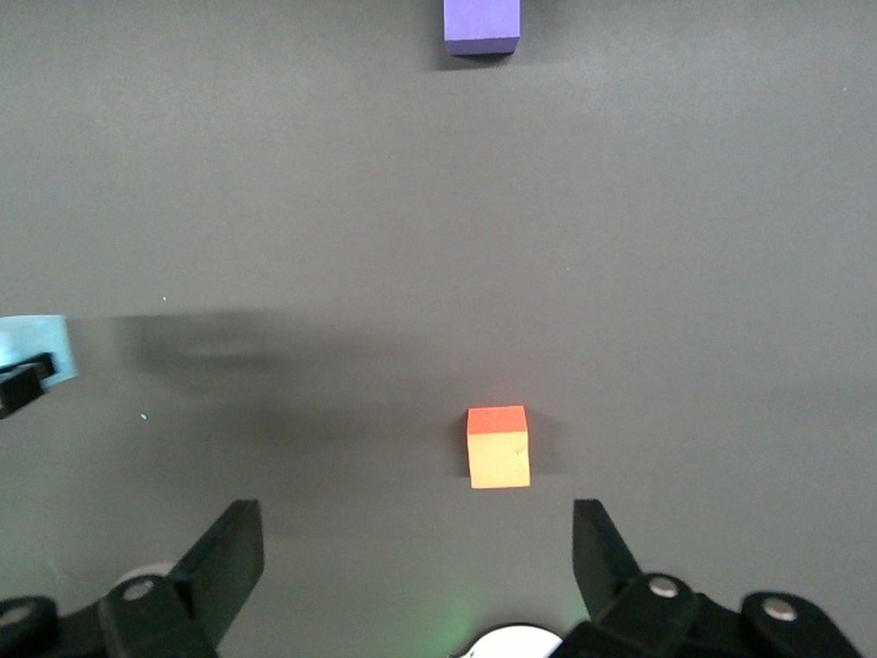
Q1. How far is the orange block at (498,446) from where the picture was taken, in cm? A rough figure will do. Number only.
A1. 54

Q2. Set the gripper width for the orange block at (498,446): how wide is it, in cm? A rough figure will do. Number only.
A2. 6

